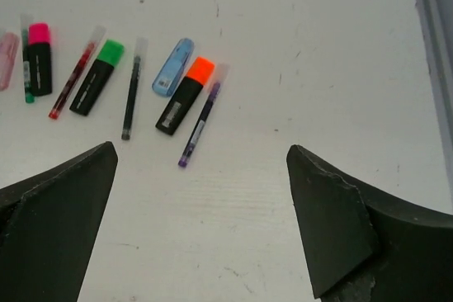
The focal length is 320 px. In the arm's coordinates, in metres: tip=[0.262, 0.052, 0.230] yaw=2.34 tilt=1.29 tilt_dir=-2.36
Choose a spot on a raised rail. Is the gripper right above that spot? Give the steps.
Raised rail: at (439, 78)
Going straight down, the gripper lands at: (220, 210)
Error right in the image ~ 0.280 m
Error up in the image ~ 0.163 m
Image right, in the arm's axes = (cos(yaw), sin(yaw)) = (cos(2.34), sin(2.34)) = (-0.696, 0.718)
Image up, in the arm's axes = (-sin(yaw), cos(yaw)) = (-0.718, -0.696)
Move = error right * image right + error up * image up = 0.280 * (-0.696, 0.718) + 0.163 * (-0.718, -0.696) = (-0.312, 0.088) m
Goal = tip + move = (0.262, 0.052) + (-0.312, 0.088) = (-0.050, 0.140) m
Distance to move = sqrt((-0.312)**2 + 0.088**2) = 0.324 m
Lined up (within 0.02 m)? 0.324 >= 0.02, so no
